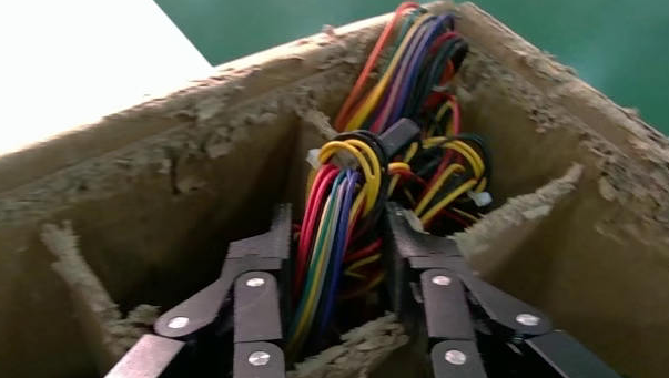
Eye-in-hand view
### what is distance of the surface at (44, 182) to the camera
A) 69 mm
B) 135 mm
B) 135 mm

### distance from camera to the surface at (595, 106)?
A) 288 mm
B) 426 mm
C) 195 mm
C) 195 mm

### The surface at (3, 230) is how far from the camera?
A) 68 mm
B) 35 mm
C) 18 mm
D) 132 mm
D) 132 mm

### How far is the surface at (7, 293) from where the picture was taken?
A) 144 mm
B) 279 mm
A) 144 mm

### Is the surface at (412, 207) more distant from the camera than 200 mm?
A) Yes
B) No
B) No

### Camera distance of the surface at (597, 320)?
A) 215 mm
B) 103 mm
A) 215 mm

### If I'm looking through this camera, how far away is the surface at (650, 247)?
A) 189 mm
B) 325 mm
A) 189 mm

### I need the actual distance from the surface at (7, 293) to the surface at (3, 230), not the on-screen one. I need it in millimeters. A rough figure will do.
25 mm

